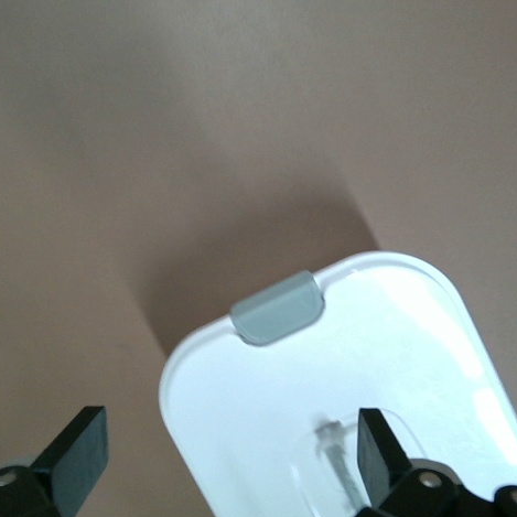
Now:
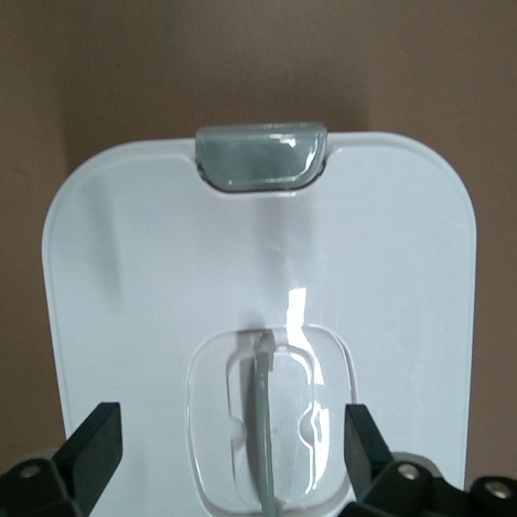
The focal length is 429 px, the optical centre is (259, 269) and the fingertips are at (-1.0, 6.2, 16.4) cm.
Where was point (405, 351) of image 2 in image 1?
[442, 400]
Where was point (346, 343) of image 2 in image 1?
[395, 411]
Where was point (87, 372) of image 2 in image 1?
[228, 498]
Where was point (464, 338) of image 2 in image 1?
[485, 375]
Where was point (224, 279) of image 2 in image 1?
[289, 400]
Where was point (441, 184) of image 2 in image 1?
[416, 278]
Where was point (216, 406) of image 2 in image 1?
[322, 485]
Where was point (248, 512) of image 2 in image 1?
out of view
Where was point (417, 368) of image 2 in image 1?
[457, 409]
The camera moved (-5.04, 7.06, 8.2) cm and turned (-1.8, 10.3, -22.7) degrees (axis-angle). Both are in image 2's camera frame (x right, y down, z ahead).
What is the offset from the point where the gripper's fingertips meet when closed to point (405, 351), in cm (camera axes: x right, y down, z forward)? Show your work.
In image 1: (442, 400)
Lens distortion: small
With the camera's turn undone = (442, 400) rotated by (1.8, -10.3, 22.7) degrees = (300, 422)
Parallax in x = 300 − 405 = -105 px
Pixels from centre = 300 − 259 = 41 px
Depth = (focal length × move right − pixels from centre × move ahead) / parallax = (429 × (-5.04) − 41 × 8.2) / (-105) = (-2162.16 − 336.2) / (-105) = -2498.36 / (-105) = 23.8 cm
Right of the camera = (x − centre x) × depth / focal length = (405 − 259) × 23.8 / 429 = 8.1 cm
Down from the camera = (y − centre y) × depth / focal length = (351 − 269) × 23.8 / 429 = 4.5 cm
From the fingertips = (right, down, depth) − fingertips = (8.1, 4.5, 23.8) − (-1.0, 6.2, 16.4) = (9.1, -1.7, 7.4) cm
If I closed now, would that point be between the fingertips? no
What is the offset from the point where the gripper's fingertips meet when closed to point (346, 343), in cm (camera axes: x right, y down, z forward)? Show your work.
In image 1: (395, 411)
Lens distortion: small
With the camera's turn undone = (395, 411) rotated by (1.8, -10.3, 22.7) degrees = (256, 418)
Parallax in x = 256 − 346 = -90 px
Pixels from centre = 256 − 259 = -3 px
Depth = (focal length × move right − pixels from centre × move ahead) / parallax = (429 × (-5.04) − (-3) × 8.2) / (-90) = (-2162.16 − (-24.6)) / (-90) = -2137.56 / (-90) = 23.8 cm
Right of the camera = (x − centre x) × depth / focal length = (346 − 259) × 23.8 / 429 = 4.8 cm
Down from the camera = (y − centre y) × depth / focal length = (343 − 269) × 23.8 / 429 = 4.1 cm
From the fingertips = (right, down, depth) − fingertips = (4.8, 4.1, 23.8) − (-1.0, 6.2, 16.4) = (5.8, -2.1, 7.4) cm
If I closed now, would that point be between the fingertips? no
